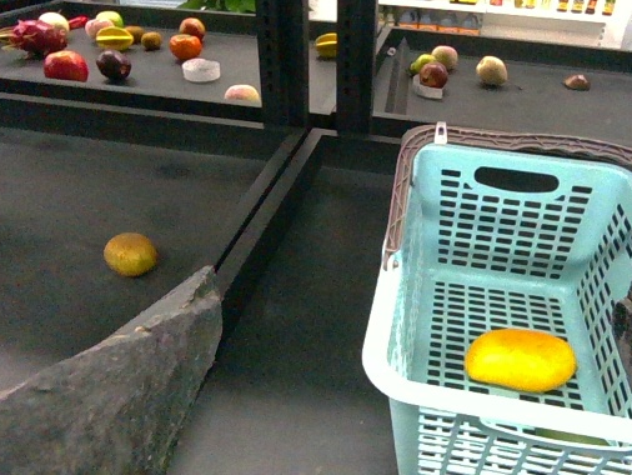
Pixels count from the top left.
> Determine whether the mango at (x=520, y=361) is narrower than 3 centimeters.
no
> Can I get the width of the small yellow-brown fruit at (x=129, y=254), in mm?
72 millimeters
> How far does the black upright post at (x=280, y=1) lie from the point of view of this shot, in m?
0.867 meters
